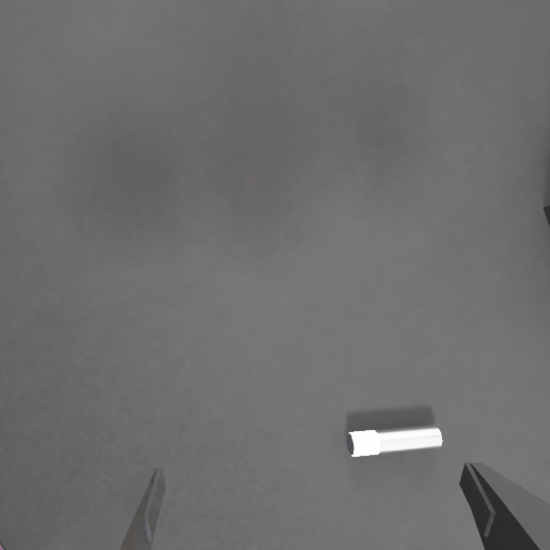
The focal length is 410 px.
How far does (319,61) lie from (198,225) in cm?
11.8

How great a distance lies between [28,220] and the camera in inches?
7.46

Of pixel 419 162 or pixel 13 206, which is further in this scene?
pixel 419 162

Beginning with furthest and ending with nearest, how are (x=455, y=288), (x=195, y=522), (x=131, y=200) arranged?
(x=455, y=288) → (x=131, y=200) → (x=195, y=522)

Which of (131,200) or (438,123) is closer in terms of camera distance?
(131,200)

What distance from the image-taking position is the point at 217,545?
0.179m

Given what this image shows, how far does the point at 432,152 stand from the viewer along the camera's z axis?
23.3cm

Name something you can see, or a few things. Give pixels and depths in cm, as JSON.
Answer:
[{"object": "battery", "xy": [393, 440], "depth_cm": 19.0}]

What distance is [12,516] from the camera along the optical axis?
16.8 centimetres

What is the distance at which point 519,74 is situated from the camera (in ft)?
0.834

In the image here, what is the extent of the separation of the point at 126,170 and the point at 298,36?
0.123 meters

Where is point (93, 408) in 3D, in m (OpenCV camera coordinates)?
(-0.079, 0.058, 0.180)

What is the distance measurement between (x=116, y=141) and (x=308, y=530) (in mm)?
205

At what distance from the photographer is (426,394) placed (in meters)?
0.207

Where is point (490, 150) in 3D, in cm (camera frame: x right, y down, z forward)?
(12.6, -7.3, 24.0)

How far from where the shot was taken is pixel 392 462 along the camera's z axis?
198 millimetres

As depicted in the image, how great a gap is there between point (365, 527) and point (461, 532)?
0.159ft

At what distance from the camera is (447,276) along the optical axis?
221 mm
